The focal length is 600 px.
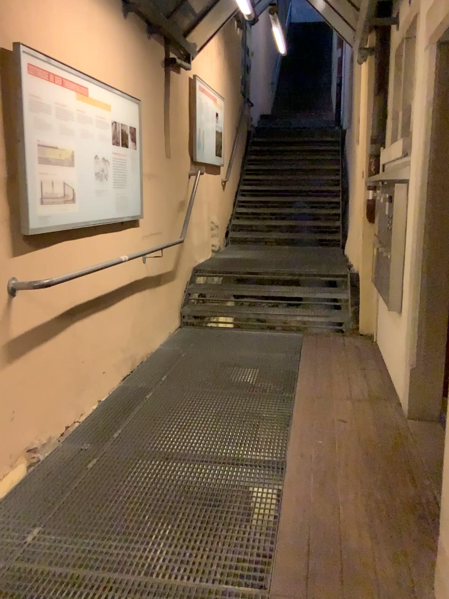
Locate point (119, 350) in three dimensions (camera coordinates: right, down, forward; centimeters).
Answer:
(-74, 36, 429)

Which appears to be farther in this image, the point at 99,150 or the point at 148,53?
the point at 148,53

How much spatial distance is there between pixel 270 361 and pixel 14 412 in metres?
2.25

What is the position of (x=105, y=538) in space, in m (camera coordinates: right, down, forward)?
(-0.46, 0.91, 2.34)

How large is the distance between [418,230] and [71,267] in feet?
6.80

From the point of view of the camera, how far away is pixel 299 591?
2.05m

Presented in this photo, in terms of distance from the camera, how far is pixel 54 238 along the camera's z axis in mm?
3236

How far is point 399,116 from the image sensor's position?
12.9 ft

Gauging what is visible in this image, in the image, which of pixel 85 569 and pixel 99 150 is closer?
pixel 85 569

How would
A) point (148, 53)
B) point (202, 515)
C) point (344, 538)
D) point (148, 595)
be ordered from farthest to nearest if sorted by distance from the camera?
point (148, 53)
point (202, 515)
point (344, 538)
point (148, 595)

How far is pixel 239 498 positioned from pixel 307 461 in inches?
19.9

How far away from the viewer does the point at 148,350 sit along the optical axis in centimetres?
491

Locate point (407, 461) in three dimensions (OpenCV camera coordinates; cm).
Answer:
(91, 80, 302)

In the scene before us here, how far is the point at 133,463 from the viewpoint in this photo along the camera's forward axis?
2.96 metres

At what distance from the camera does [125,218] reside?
4.23 meters

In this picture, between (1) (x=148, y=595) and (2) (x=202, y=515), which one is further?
(2) (x=202, y=515)

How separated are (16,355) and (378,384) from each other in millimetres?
2482

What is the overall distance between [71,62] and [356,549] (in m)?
2.90

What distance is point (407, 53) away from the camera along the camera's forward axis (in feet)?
12.1

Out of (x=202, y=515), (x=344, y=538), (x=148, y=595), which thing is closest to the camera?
(x=148, y=595)

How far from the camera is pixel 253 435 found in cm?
333

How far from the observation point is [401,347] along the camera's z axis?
12.5ft

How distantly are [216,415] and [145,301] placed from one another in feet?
4.83
